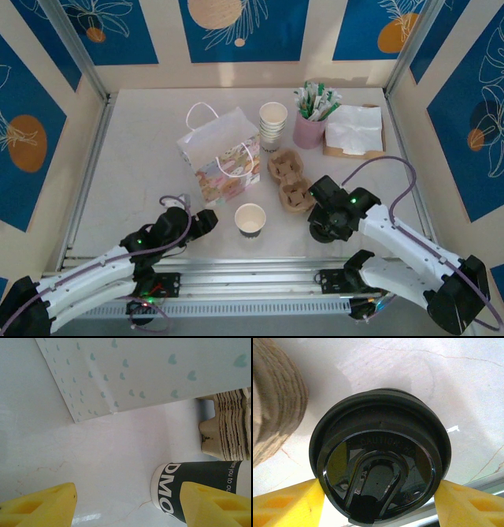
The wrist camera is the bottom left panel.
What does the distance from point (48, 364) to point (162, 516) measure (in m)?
0.215

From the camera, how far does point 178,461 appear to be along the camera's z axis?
9.55 inches

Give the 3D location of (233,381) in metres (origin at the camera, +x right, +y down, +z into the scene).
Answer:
(0.033, -0.015, 0.046)

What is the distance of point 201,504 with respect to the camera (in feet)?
0.226

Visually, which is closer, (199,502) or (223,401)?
(199,502)

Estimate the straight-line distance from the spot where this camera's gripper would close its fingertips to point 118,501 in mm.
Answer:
73

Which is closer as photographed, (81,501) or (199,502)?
(199,502)

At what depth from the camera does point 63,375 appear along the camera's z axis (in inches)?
4.14

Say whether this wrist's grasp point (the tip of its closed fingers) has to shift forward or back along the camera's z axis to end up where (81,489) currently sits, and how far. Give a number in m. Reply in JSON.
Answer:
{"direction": "forward", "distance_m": 0.037}

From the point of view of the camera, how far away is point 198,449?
0.295 meters

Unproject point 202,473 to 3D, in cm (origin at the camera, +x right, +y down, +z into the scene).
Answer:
(7.3, 4.0, 14.6)

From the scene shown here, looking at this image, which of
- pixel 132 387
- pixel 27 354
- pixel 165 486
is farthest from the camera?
pixel 165 486

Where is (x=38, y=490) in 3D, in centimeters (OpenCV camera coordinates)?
(-6.2, 4.1, 10.9)

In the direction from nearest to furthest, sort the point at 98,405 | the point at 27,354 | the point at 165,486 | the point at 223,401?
the point at 98,405
the point at 27,354
the point at 165,486
the point at 223,401

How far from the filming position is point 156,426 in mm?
209

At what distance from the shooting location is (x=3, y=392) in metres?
0.099

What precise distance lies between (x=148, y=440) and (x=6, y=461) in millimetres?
144

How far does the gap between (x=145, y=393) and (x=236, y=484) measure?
0.372 ft

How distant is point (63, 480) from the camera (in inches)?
4.77

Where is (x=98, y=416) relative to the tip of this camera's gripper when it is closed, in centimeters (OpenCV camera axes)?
(-1.8, -4.5, 0.3)

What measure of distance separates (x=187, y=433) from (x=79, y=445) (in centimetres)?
20.3

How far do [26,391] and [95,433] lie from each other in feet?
0.206

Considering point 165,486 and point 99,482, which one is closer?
point 99,482

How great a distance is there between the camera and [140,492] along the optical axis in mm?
180

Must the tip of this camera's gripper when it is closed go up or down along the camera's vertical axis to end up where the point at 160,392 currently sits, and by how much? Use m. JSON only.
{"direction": "up", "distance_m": 0.051}

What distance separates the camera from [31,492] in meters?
0.106

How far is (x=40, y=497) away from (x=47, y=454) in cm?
4.8
